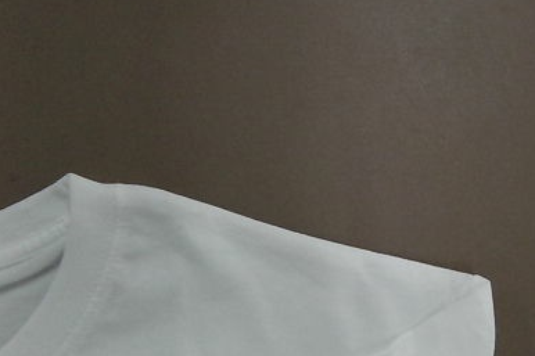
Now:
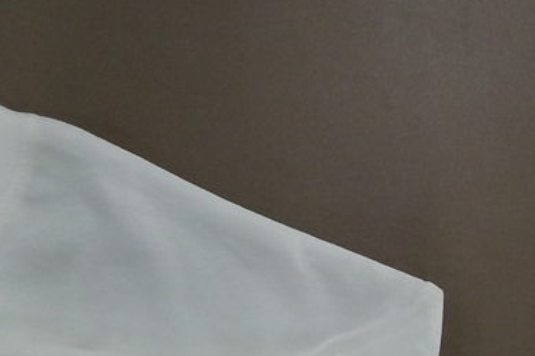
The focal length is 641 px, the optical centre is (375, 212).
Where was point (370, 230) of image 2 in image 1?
[418, 239]
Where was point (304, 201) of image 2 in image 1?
[358, 222]
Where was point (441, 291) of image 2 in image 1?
[488, 281]
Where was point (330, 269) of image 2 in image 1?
[390, 277]
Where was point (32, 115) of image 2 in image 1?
[119, 185]
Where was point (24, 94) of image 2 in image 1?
[108, 168]
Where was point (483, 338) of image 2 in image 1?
[528, 316]
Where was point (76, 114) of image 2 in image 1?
[155, 178]
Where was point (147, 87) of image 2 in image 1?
[211, 146]
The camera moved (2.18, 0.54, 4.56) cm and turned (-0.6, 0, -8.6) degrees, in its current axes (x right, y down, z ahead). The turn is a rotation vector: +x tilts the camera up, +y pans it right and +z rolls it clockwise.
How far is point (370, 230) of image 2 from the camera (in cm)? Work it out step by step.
In image 1: (418, 239)
Lens distortion: small
Corrected for the turn = (418, 239) rotated by (0.6, 0, 8.6) degrees = (414, 238)
Disparity in x = 414 - 370 = 44 px
Pixels from centre = 414 - 375 = 39 px
Depth = (focal length × move right - pixels from centre × move ahead) / disparity = (641 × 2.18 - 39 × 4.56) / 44 = (1397.38 - 177.84) / 44 = 1219.54 / 44 = 27.7 cm
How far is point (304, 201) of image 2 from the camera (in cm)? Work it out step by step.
In image 1: (358, 222)
Lens distortion: small
Corrected for the turn = (358, 222) rotated by (0.6, 0, 8.6) degrees = (357, 213)
Disparity in x = 357 - 304 = 53 px
Pixels from centre = 357 - 375 = -18 px
Depth = (focal length × move right - pixels from centre × move ahead) / disparity = (641 × 2.18 - (-18) × 4.56) / 53 = (1397.38 - (-82.08)) / 53 = 1479.46 / 53 = 27.9 cm
